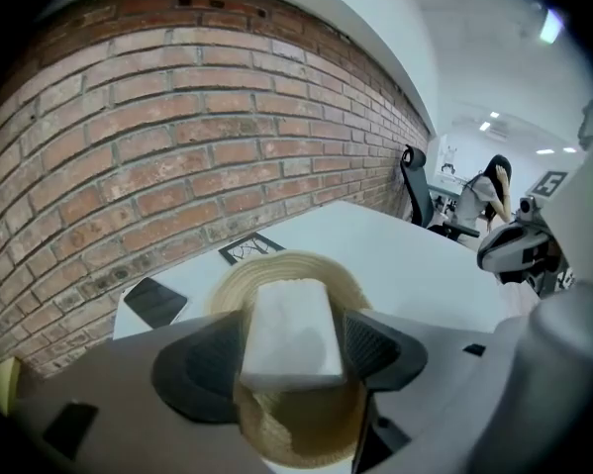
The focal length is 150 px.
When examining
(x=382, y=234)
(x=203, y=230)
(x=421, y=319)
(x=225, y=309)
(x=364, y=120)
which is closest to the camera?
(x=225, y=309)

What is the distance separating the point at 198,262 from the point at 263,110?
404 millimetres

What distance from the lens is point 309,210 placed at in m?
0.54

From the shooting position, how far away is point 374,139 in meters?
0.67

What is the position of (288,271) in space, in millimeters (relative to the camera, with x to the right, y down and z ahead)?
(-11, 47, 198)

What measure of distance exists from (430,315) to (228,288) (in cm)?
31.2

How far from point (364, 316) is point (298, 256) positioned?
0.426 feet

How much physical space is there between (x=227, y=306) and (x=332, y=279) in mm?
124

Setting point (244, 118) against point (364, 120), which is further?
point (364, 120)

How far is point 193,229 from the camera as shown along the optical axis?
31.2cm

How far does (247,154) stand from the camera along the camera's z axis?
32.9 cm

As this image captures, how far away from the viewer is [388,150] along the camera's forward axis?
32.38 inches

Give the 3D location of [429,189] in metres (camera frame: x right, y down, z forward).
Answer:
(1.305, -0.476, 1.145)

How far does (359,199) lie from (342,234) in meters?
0.47

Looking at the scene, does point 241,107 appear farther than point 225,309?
Yes

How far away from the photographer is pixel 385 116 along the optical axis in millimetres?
668

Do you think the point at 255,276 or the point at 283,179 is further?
the point at 283,179

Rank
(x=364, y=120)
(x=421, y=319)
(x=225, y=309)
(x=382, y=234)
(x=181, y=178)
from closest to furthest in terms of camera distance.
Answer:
(x=225, y=309) → (x=421, y=319) → (x=181, y=178) → (x=382, y=234) → (x=364, y=120)

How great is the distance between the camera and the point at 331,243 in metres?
0.36

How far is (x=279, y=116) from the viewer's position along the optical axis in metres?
0.34

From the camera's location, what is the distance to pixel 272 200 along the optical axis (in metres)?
0.43

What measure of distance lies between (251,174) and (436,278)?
0.49 meters

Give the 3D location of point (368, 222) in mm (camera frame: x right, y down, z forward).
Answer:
(237, -49, 460)
